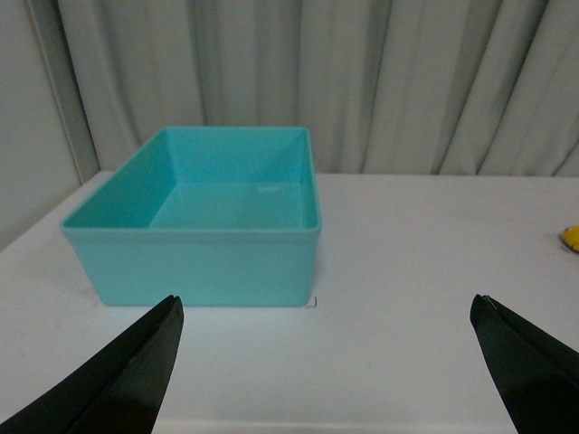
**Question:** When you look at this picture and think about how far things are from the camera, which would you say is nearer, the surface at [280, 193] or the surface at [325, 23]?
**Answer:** the surface at [325, 23]

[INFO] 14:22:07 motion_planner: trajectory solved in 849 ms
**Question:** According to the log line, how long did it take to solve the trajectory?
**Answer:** 849 ms

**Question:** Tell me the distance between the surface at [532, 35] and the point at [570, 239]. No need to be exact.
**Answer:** 0.32 m

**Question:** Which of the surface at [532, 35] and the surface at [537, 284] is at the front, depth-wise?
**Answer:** the surface at [537, 284]

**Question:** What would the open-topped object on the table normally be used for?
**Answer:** Holding or storing things

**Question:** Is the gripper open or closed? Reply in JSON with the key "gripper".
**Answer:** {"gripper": "open"}

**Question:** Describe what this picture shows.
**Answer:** A teal open-topped bin sits on a white table in front of a pale grey curtain, with two dark gripper fingers in the foreground and a bit of something yellow at the right edge.

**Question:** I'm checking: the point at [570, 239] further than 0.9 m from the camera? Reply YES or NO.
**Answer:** NO

